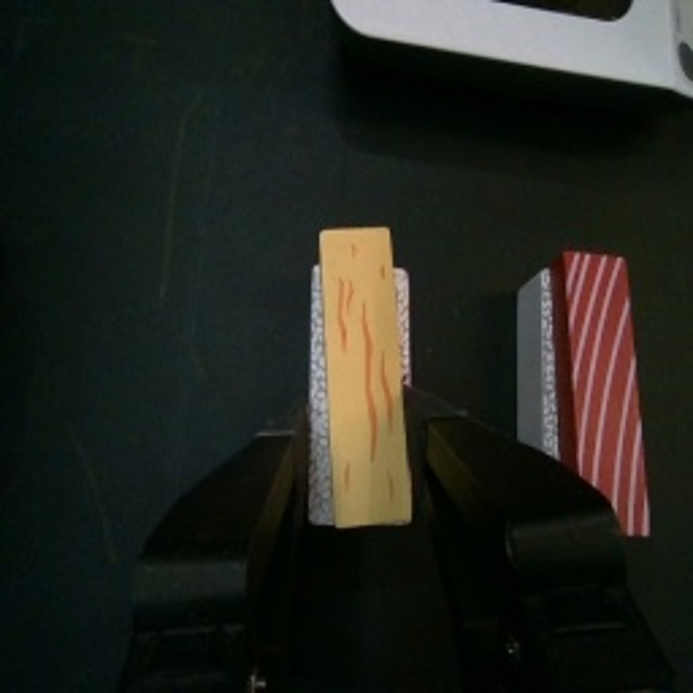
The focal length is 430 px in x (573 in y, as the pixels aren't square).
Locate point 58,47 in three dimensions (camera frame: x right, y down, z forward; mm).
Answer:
(-122, -96, 177)

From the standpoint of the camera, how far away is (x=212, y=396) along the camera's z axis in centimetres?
16.4

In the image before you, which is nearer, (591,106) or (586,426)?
(586,426)

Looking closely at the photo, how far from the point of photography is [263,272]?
0.565 feet

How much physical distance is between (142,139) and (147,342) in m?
0.065

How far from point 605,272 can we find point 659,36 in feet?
0.267

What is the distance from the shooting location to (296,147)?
7.08 inches

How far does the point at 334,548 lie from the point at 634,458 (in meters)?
0.108

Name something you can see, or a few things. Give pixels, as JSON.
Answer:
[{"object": "egg sushi", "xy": [364, 366]}]

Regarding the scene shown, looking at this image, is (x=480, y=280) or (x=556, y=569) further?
(x=480, y=280)

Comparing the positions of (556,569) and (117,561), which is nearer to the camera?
(556,569)

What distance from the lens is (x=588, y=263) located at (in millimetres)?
154

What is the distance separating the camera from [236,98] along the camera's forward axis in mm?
180

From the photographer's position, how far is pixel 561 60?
163 mm

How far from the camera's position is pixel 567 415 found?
0.148 meters

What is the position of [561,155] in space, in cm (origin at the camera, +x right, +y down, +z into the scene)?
(9.6, -6.5, 18.9)

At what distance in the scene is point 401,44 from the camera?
16.2 centimetres
